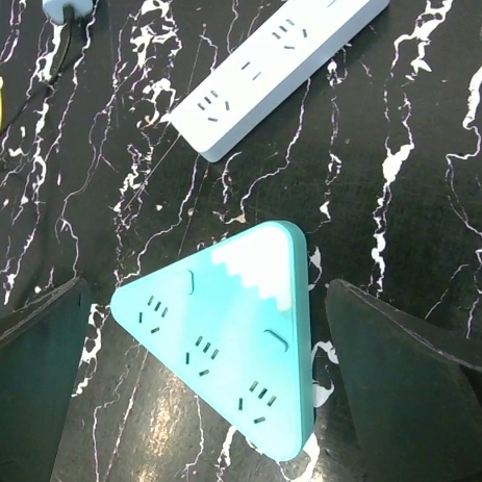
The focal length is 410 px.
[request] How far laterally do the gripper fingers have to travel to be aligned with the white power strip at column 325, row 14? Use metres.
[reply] My estimate is 0.078 metres to the right.
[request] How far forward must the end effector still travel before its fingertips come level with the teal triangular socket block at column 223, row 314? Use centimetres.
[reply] 3.9 centimetres.
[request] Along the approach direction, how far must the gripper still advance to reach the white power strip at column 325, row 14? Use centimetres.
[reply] That'd be 20.5 centimetres.
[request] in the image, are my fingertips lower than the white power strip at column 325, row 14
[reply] Yes.
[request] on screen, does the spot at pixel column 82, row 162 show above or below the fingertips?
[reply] The spot at pixel column 82, row 162 appears above the fingertips in the picture.
